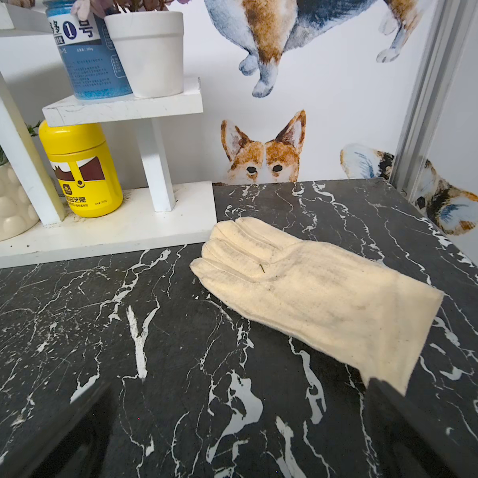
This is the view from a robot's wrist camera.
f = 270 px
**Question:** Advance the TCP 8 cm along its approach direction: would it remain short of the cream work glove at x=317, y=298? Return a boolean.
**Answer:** true

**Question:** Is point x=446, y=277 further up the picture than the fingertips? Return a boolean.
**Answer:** true

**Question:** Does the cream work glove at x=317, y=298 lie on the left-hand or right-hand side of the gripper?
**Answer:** right

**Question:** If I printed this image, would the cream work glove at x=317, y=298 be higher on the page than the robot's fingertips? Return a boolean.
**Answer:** true

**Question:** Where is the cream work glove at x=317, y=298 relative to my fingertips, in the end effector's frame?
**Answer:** right by 7.0 cm, then down by 6.8 cm, then forward by 14.1 cm

